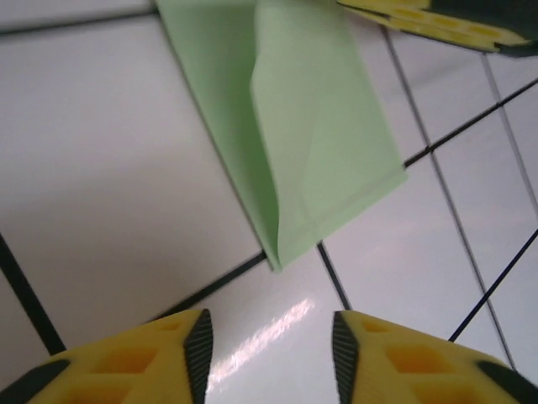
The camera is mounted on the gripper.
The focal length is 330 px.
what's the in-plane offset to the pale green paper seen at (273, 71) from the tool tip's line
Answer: right 0.0 in / up 2.4 in
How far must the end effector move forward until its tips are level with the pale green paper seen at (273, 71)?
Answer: approx. 3.4 in
